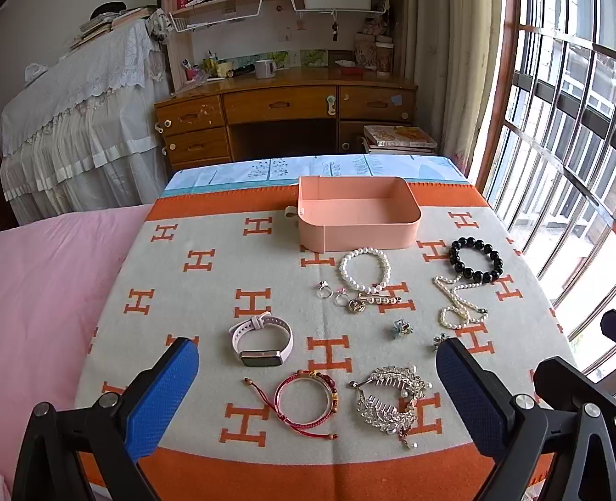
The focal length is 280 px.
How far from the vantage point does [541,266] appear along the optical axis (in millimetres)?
651

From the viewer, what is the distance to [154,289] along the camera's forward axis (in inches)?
14.26

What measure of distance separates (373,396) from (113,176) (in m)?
1.507

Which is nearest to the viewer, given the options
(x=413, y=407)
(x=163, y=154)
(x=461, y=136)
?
(x=413, y=407)

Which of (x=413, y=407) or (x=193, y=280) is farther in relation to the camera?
(x=193, y=280)

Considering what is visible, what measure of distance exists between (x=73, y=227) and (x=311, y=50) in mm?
1471

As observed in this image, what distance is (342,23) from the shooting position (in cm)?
118.8

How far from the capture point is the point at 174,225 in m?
0.464

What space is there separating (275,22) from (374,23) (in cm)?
54.9

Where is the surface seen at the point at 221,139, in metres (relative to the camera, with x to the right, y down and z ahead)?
(-0.404, -0.515, 1.198)

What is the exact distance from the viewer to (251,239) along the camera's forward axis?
42.3 centimetres

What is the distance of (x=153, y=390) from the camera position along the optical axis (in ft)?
0.235

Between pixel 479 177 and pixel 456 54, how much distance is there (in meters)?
0.543

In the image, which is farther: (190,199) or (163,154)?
(163,154)

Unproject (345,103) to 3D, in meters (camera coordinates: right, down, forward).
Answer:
(0.156, -0.625, 1.074)

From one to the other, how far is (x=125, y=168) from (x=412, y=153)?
131.2cm

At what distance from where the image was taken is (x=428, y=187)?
0.509m

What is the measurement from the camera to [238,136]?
4.181 ft

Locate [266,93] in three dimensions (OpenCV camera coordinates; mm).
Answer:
(-177, -663, 1052)

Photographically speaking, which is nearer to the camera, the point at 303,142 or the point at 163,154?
the point at 163,154

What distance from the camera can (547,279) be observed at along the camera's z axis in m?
0.669

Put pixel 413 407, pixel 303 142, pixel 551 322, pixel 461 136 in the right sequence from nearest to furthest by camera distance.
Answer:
pixel 413 407, pixel 551 322, pixel 461 136, pixel 303 142

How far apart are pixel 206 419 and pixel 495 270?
411 millimetres
